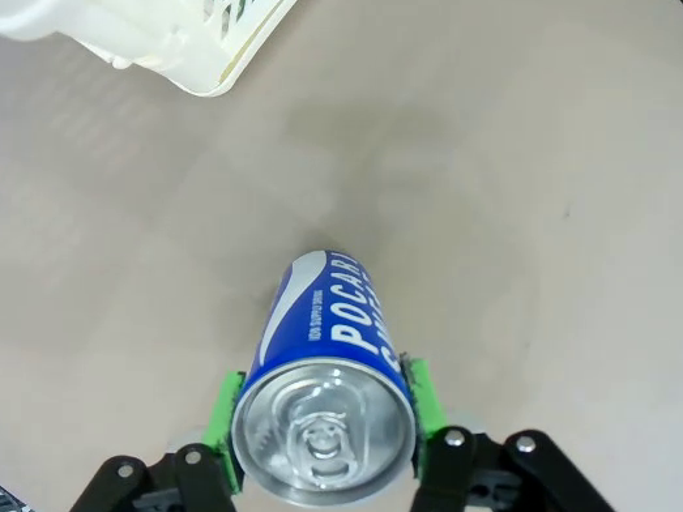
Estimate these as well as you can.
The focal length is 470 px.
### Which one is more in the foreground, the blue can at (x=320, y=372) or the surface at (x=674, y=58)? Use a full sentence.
In the depth comparison of the blue can at (x=320, y=372) and the surface at (x=674, y=58), the closer one is the blue can at (x=320, y=372).

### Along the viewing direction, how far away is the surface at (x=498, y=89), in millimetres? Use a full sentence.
The distance between the lens and the surface at (x=498, y=89) is 232 mm.

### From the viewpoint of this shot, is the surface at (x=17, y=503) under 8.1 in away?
no

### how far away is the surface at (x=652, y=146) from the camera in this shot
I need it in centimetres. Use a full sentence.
From the lens, the surface at (x=652, y=146) is about 24.2 cm away.

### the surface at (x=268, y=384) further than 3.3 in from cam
yes

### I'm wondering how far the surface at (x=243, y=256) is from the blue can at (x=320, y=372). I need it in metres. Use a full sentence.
In the real scene, the blue can at (x=320, y=372) and the surface at (x=243, y=256) are separated by 0.145 m, point to point.

